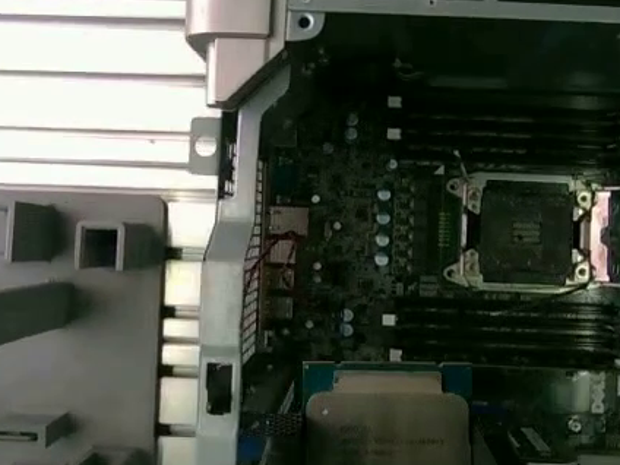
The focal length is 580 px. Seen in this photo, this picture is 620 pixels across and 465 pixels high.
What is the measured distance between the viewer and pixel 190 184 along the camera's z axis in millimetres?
404

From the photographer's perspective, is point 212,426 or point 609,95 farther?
point 609,95

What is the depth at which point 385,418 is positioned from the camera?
15.1 centimetres

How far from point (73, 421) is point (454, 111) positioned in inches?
12.76

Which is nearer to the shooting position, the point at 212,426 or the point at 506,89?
the point at 212,426

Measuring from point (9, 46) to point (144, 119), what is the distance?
11.0 cm

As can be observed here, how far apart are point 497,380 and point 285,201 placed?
0.18m

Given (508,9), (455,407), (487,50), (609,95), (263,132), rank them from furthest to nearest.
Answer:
(609,95)
(487,50)
(263,132)
(508,9)
(455,407)

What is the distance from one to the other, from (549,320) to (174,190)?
26.2 cm

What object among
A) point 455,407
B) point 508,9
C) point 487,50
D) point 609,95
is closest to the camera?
point 455,407

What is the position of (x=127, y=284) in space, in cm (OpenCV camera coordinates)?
(-12.2, 3.5, 40.0)

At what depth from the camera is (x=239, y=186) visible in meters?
0.24

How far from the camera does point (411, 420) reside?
15.0 cm

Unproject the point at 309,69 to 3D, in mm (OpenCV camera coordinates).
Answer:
(0, -83, 292)

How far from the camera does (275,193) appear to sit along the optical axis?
0.37m

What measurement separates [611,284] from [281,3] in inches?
10.02

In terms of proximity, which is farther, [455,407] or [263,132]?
[263,132]

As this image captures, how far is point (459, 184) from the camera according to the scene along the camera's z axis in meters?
0.36

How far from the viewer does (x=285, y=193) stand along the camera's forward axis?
0.37 metres

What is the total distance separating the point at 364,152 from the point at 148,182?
5.94 inches

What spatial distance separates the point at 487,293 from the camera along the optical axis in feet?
1.19

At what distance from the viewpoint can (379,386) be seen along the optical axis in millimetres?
155

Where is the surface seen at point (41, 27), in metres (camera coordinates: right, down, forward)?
(-0.188, -0.144, 0.413)
